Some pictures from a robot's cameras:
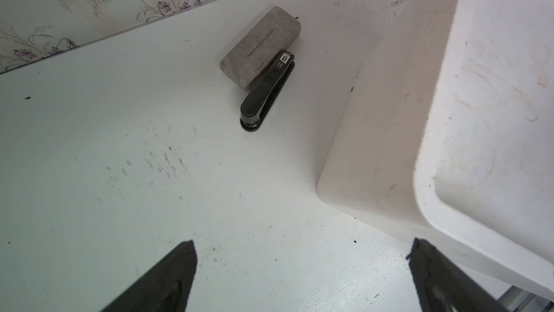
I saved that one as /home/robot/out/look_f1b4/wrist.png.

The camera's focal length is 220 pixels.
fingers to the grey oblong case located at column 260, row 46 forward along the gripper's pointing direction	14.0 inches.
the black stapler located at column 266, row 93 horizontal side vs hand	Left.
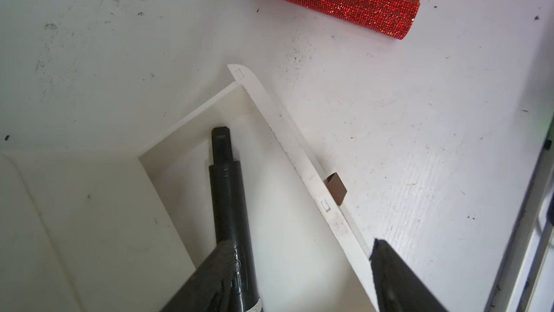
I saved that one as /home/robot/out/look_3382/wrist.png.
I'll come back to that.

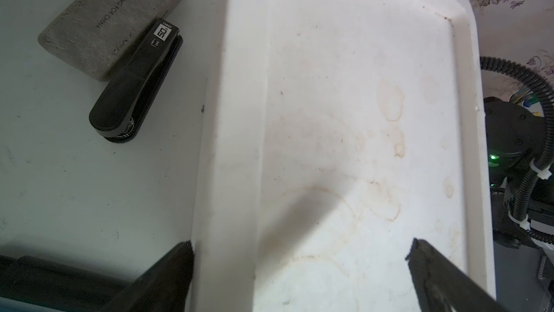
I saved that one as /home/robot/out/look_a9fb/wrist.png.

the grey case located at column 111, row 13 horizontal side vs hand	Left.
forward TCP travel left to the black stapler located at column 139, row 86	6.9 inches.
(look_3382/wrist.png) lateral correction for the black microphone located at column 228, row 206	Left.
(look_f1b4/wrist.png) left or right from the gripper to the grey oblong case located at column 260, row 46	Left.
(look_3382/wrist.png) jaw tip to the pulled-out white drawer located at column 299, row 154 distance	3.6 inches.
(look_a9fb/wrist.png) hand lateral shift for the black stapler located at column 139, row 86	7.2 inches left.
